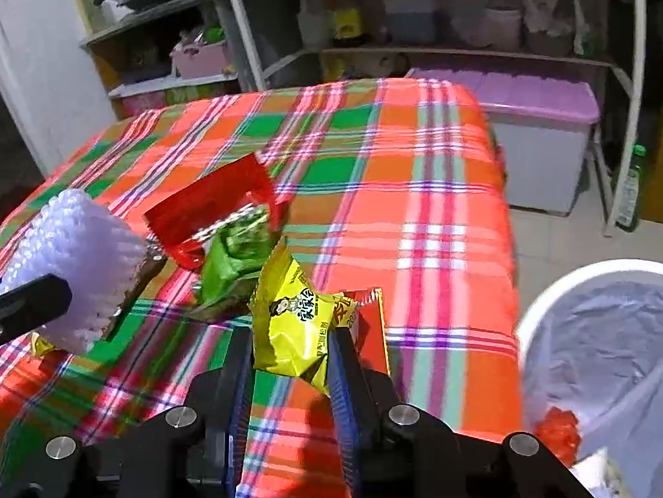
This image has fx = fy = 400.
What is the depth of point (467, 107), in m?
0.39
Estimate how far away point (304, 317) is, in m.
0.13
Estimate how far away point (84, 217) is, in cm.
16.0
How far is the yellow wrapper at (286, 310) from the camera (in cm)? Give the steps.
True size ≈ 2.7 cm
Edges: (251, 298), (330, 326)
Apparent size = √((330 − 251)² + (326 − 298)²) = 84 px
Depth = focal length × true size ÷ apparent size = 400 × 2.7 ÷ 84 = 12.9 cm
